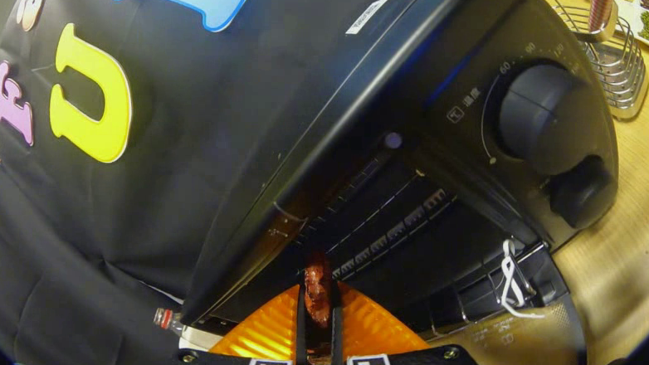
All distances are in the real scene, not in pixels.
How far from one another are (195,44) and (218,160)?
241 millimetres

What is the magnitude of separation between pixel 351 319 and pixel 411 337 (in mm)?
27

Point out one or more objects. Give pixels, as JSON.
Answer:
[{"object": "black oven", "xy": [444, 119]}]

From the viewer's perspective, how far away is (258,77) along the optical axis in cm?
36.7

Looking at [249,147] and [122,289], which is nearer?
[249,147]

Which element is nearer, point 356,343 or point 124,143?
point 356,343

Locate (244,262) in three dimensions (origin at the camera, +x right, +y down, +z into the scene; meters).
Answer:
(-0.035, 0.040, 0.108)

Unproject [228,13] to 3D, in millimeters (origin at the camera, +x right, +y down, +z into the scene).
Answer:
(-141, -285, 302)

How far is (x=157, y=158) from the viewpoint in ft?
1.501

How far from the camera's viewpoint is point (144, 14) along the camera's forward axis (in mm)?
280

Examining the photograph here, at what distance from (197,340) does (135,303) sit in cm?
71.2

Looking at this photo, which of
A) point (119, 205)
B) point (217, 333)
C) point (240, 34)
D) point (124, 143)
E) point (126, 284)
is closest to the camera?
point (217, 333)

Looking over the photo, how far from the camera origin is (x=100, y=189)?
0.497m

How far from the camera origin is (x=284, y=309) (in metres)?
0.106

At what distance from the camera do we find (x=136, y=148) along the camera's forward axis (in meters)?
0.440

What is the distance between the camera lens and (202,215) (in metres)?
0.553

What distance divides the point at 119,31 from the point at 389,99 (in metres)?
0.524

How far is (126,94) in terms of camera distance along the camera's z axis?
36.3 cm
